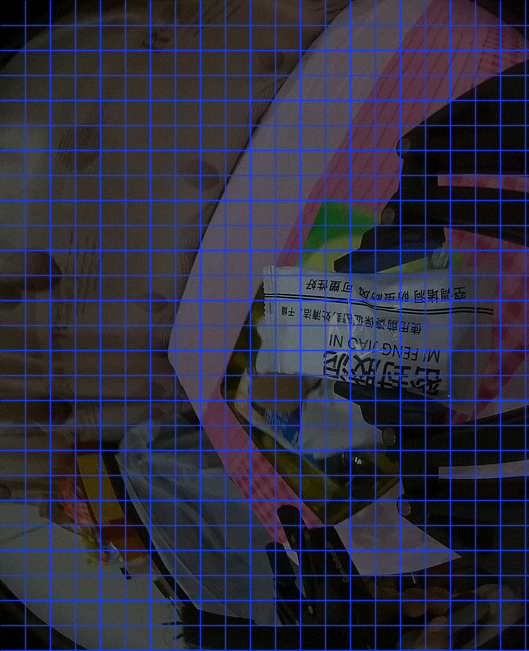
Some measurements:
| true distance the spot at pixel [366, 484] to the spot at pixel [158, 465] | 0.750 m |
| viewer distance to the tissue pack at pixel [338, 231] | 0.189 m |
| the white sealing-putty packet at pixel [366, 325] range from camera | 0.105 m |
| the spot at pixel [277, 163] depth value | 0.332 m |
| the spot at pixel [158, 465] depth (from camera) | 0.669 m |
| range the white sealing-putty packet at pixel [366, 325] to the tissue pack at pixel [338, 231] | 0.114 m |
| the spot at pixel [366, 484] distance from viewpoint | 0.176 m |
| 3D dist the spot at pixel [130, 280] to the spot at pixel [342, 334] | 0.472 m |
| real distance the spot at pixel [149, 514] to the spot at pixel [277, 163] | 0.940 m |
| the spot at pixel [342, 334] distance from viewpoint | 0.112 m |
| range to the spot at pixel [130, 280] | 0.441 m |
